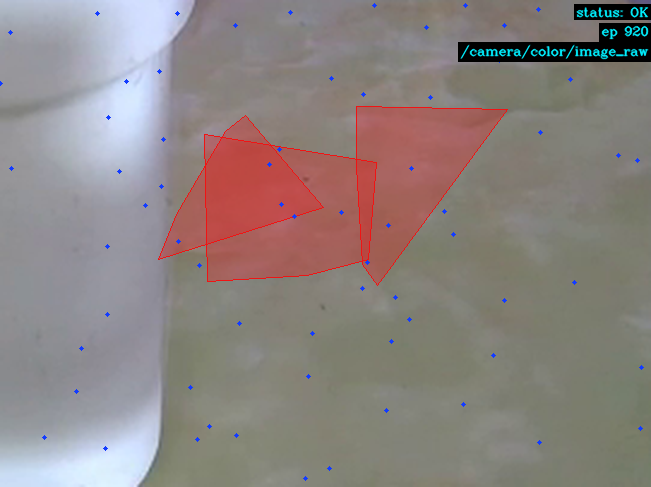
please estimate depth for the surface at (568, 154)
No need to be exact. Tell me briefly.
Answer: The surface at (568, 154) is at a depth of 27cm.
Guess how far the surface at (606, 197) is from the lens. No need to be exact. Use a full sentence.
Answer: The distance from the camera to the surface at (606, 197) is 26cm.
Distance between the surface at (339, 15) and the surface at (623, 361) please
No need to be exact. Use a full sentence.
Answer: The surface at (339, 15) and the surface at (623, 361) sit about 15cm from each other.
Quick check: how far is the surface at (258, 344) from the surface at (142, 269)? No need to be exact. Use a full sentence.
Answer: In the real scene, the surface at (258, 344) and the surface at (142, 269) are separated by 9cm, point to point.
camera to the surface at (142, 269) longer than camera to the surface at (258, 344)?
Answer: no
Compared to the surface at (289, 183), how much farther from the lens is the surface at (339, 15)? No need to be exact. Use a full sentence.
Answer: The distance from the camera to the surface at (339, 15) exceeds that to the surface at (289, 183) by 7cm.
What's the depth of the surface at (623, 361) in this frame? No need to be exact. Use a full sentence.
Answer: Relative to the camera, the surface at (623, 361) sits at a depth of 22cm.
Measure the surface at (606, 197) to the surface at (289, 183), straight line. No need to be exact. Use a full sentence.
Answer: A straight line from the surface at (606, 197) to the surface at (289, 183) would be 8cm long.
